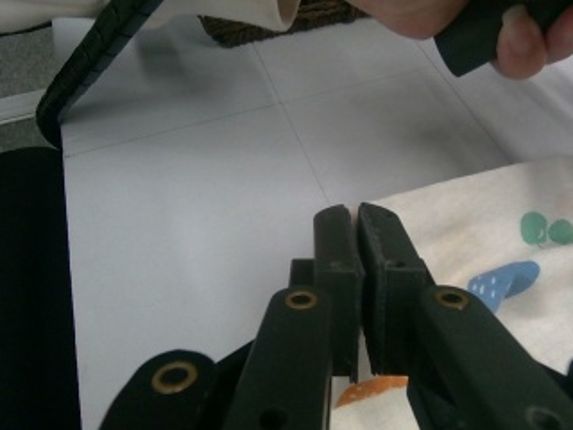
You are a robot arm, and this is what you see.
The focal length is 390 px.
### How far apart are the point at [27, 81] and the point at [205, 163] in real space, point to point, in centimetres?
114.6 cm

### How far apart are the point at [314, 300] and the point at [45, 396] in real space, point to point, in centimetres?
14.7 cm

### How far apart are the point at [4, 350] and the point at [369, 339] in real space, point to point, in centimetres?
17.0 cm

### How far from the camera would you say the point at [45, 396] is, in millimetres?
162 mm

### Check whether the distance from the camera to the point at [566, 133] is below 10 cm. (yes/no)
No

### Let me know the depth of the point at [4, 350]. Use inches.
6.9 in

